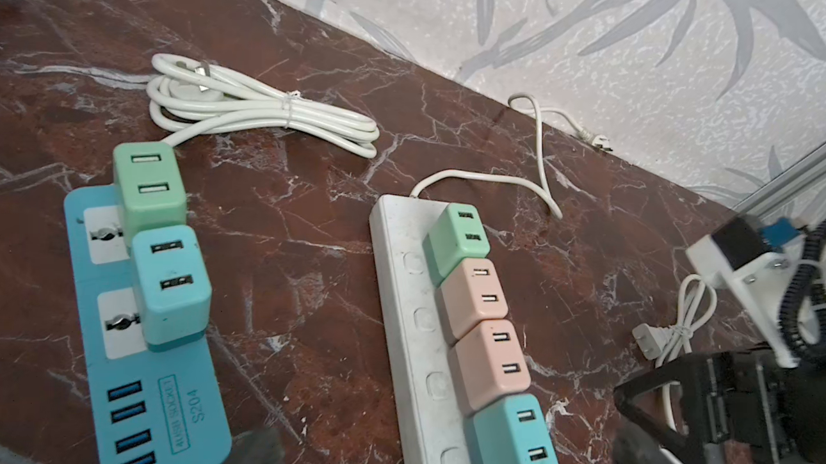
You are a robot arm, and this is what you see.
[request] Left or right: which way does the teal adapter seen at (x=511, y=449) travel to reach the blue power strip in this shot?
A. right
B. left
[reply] B
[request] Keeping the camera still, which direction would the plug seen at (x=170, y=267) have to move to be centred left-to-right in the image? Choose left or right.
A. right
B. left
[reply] A
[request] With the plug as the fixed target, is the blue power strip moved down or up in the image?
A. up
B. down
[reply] A
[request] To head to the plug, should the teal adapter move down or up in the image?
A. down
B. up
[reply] B
